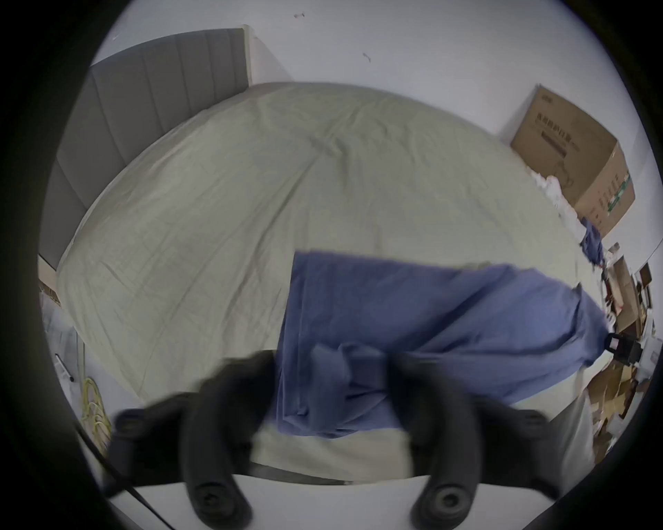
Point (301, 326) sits 147 mm from the camera.
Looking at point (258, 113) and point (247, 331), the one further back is point (258, 113).
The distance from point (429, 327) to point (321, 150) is 281 mm.
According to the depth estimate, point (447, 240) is 206 mm from the camera.
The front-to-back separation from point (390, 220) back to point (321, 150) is 62 mm.
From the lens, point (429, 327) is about 157 mm away.
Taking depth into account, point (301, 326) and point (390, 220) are 147 mm apart.
